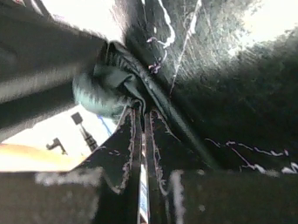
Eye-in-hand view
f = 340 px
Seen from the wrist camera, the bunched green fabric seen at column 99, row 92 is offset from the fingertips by 0.020 m left.
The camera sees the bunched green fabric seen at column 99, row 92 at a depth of 0.152 m.
